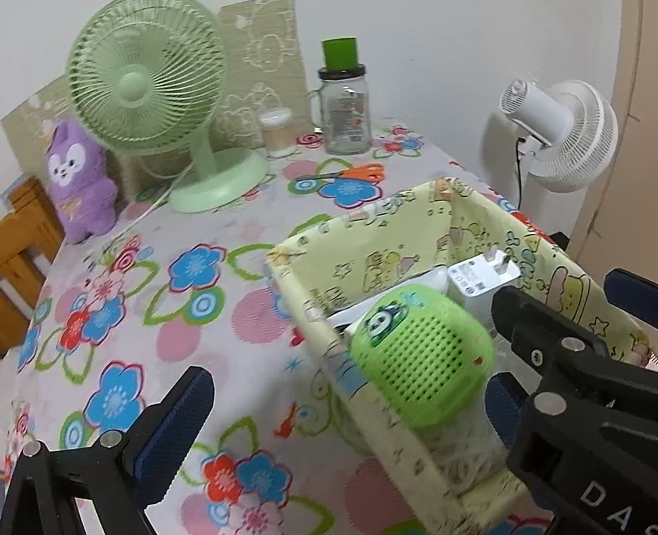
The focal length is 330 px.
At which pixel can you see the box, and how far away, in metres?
(371, 235), 0.233 metres

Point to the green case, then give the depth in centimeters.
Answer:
(421,357), 17.2 centimeters

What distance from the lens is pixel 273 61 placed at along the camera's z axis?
0.487 meters

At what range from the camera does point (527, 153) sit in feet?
1.947

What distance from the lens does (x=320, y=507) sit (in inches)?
6.79

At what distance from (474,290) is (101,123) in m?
0.425

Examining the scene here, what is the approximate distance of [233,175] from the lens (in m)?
0.463

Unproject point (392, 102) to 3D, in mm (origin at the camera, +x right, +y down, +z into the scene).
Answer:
(126, -341, 606)

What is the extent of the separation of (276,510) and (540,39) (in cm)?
102.2

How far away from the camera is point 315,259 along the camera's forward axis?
8.72 inches

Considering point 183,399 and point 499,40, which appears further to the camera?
point 499,40

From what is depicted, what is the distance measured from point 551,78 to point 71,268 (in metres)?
1.185

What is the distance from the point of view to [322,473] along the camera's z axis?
0.189 meters

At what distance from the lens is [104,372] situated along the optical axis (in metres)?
0.268

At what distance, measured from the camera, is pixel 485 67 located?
0.595m

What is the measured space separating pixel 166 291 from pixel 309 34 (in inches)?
18.84

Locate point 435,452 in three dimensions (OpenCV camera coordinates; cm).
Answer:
(5.8, 10.2, 15.4)

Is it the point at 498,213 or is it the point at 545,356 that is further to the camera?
the point at 498,213

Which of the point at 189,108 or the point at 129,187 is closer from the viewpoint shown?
the point at 189,108
